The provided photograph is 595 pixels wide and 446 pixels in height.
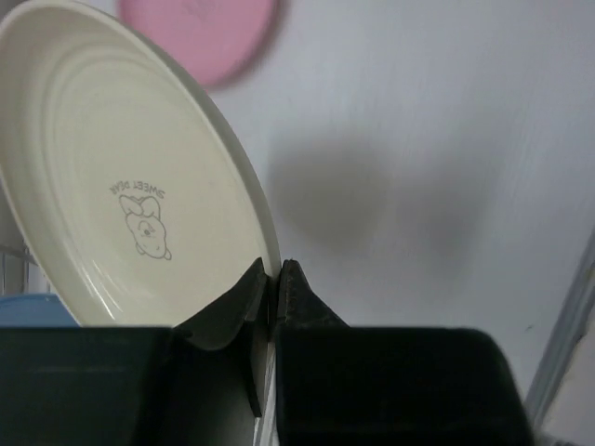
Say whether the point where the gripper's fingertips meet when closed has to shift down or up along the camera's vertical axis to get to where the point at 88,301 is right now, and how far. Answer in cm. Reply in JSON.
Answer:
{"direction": "down", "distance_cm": 2.8}

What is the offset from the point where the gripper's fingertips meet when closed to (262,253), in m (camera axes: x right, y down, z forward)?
(-0.004, -0.008, -0.024)

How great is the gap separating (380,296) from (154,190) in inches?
11.17

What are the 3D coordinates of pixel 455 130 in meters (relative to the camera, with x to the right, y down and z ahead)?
(0.151, -0.088, 0.334)

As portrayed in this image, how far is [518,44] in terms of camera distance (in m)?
0.306

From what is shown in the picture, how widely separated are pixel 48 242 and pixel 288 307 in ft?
0.620

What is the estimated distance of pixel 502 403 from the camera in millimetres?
29

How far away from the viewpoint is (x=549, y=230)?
316mm

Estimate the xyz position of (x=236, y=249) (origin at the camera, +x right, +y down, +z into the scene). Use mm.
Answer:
(-22, 9, 149)

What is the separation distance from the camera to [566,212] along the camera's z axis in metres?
0.310

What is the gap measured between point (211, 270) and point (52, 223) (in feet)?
0.378

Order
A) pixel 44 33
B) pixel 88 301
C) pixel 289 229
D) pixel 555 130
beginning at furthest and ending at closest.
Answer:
pixel 289 229, pixel 555 130, pixel 88 301, pixel 44 33

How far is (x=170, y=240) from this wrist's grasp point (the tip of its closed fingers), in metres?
0.057

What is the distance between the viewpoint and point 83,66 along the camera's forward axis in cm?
15.2

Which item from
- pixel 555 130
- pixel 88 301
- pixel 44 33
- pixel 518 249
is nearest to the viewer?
pixel 44 33

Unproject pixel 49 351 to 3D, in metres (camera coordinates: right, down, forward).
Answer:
(-0.022, 0.011, 0.033)

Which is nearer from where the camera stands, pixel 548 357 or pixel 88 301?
pixel 88 301

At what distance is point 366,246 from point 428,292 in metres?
0.075

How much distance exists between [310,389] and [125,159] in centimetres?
16.2

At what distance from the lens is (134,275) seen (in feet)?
0.645

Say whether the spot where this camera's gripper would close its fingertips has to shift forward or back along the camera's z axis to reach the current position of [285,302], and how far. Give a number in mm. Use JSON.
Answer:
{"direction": "back", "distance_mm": 53}

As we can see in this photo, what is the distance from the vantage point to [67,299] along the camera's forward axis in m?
0.218

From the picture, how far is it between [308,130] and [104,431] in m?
0.377

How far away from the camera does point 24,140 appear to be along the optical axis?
190 mm

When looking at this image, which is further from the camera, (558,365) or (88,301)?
(558,365)

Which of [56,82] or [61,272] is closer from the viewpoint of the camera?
[56,82]

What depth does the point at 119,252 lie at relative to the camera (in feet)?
0.642
